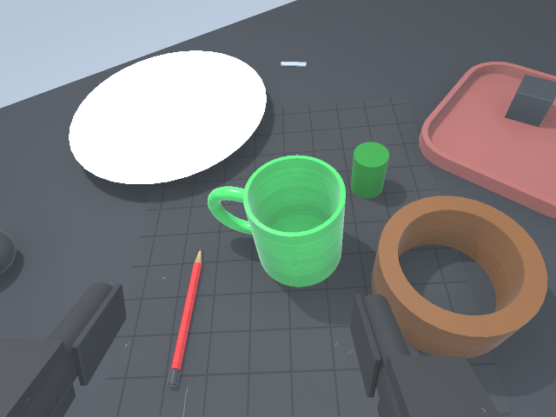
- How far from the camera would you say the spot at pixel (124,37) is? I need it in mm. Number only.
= 2167
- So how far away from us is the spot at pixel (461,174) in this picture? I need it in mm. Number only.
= 337
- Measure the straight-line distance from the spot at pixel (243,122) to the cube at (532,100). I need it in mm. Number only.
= 272
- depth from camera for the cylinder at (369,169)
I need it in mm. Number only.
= 306
